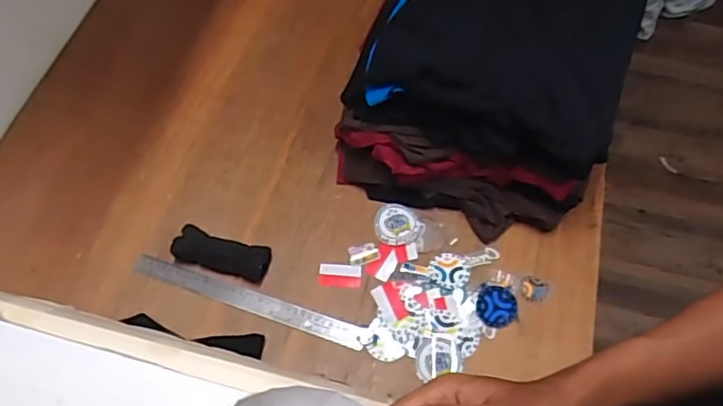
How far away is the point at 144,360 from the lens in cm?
57.3

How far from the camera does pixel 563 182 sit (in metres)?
0.766

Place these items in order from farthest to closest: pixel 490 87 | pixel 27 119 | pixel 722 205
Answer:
pixel 722 205 → pixel 27 119 → pixel 490 87

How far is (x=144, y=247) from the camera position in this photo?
0.821 m

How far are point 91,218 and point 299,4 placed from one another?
519 mm

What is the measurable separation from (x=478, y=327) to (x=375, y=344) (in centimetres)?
13.5

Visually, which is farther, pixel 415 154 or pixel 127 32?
pixel 127 32

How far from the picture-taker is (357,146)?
813 millimetres

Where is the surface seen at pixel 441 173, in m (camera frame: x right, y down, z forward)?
(0.113, -0.041, 0.822)

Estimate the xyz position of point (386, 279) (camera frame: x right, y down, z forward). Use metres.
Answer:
(0.035, 0.105, 0.797)

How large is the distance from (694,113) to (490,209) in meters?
1.479

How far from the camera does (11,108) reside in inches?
37.08

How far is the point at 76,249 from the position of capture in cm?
82.5

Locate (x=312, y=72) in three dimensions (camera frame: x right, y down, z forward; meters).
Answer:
(-0.079, -0.216, 0.997)

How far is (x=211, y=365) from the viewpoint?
0.573m

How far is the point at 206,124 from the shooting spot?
0.947 metres

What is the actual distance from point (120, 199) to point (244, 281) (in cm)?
22.7

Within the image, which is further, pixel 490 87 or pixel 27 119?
pixel 27 119

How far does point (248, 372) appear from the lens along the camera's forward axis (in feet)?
1.868

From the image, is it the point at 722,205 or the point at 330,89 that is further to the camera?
the point at 722,205

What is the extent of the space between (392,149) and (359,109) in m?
0.068

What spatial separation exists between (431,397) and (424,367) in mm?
373

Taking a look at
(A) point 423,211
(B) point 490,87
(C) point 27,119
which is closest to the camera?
(B) point 490,87
